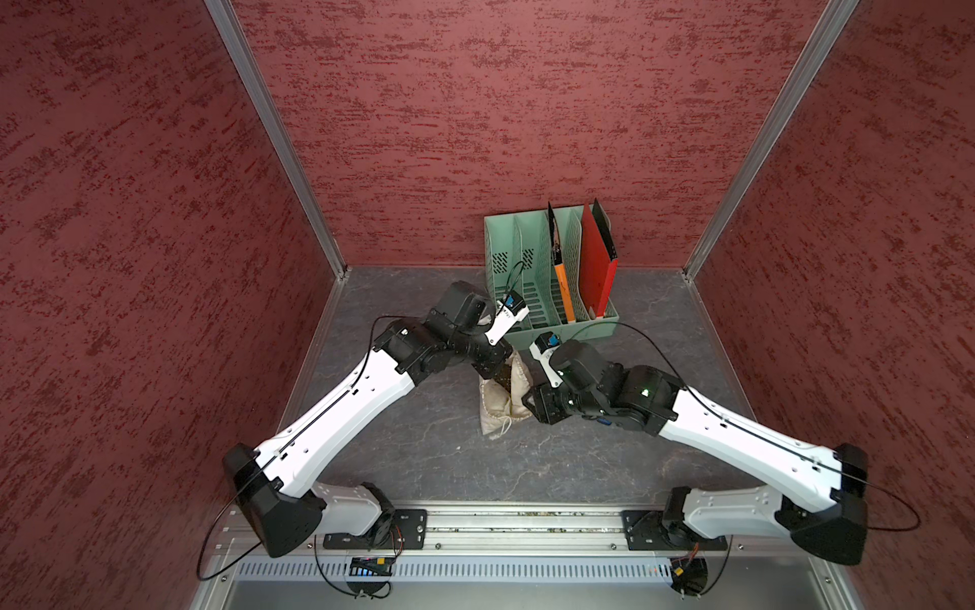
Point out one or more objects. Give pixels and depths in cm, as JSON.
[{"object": "orange folder", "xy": [553, 226], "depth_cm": 90.2}]
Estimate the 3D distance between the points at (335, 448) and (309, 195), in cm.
82.9
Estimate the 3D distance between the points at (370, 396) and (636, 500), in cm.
66.0
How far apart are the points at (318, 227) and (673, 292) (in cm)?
112.6
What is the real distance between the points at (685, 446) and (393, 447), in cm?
69.0
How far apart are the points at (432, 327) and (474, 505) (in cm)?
47.6
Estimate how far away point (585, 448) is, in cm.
86.8
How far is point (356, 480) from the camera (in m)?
0.817
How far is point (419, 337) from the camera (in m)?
0.486
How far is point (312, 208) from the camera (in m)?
1.052
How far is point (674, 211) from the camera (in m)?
1.100
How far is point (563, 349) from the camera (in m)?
0.557
